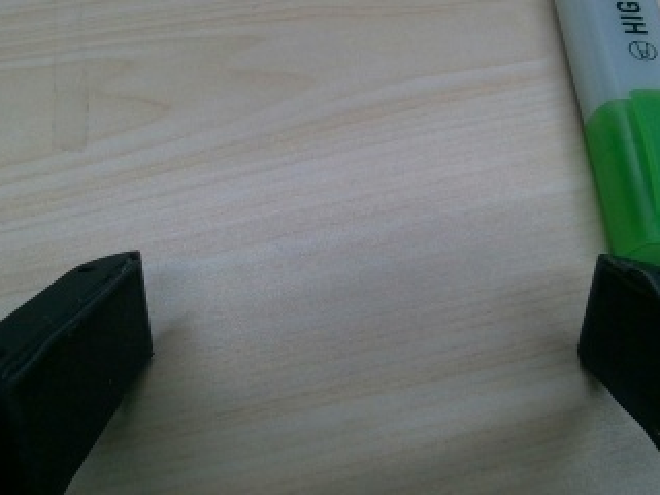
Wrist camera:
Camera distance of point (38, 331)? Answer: I'd say 6.0 cm.
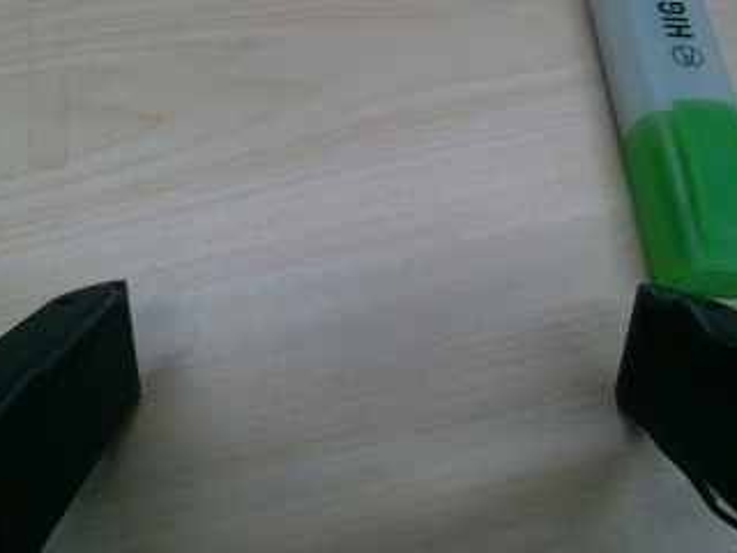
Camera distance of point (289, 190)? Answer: I'd say 11.8 cm.
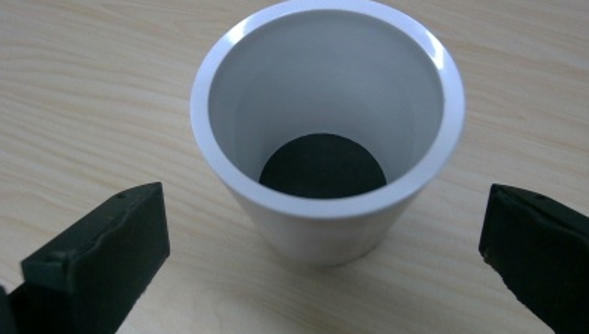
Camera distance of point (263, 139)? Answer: I'd say 17.0 cm.
